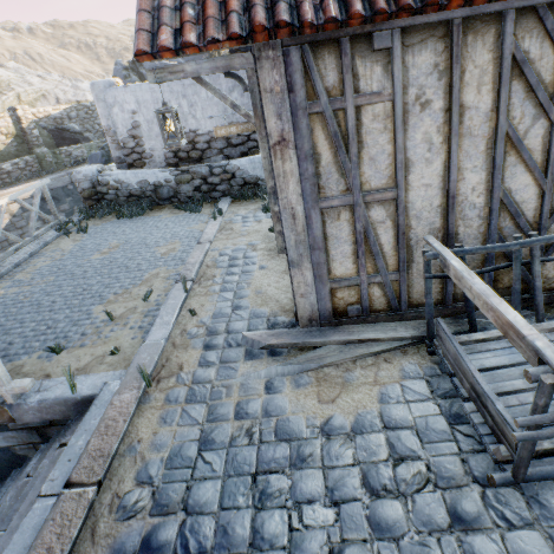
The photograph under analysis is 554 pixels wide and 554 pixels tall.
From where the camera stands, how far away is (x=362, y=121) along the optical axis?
3.19m

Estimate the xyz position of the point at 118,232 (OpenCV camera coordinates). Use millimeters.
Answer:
(-3577, -1053, 8635)

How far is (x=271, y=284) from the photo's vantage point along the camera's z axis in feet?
17.7

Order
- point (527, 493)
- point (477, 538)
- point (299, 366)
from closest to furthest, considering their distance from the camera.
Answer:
1. point (477, 538)
2. point (527, 493)
3. point (299, 366)

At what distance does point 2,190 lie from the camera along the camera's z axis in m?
16.2

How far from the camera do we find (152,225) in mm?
8698

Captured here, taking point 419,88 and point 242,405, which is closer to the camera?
point 419,88

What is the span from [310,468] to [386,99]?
3.00m

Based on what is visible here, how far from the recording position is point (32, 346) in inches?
198

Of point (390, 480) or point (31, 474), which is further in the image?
point (31, 474)

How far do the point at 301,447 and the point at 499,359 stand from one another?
6.12ft

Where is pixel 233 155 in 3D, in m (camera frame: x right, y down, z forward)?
(-1.11, -3.16, 9.53)

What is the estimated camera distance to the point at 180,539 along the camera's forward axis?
8.73ft

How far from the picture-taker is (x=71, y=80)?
1110 inches

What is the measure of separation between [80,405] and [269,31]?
4006mm

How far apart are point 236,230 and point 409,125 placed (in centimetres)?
474

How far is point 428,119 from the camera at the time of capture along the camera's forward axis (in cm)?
317

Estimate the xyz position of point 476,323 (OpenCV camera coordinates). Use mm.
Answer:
(2026, 452, 3819)

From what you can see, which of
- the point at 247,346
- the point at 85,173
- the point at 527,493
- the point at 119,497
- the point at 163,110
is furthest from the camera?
the point at 85,173

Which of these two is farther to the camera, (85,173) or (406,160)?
(85,173)

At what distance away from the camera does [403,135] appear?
3239mm

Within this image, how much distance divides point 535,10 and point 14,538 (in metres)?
5.47

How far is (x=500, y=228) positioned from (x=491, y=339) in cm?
108
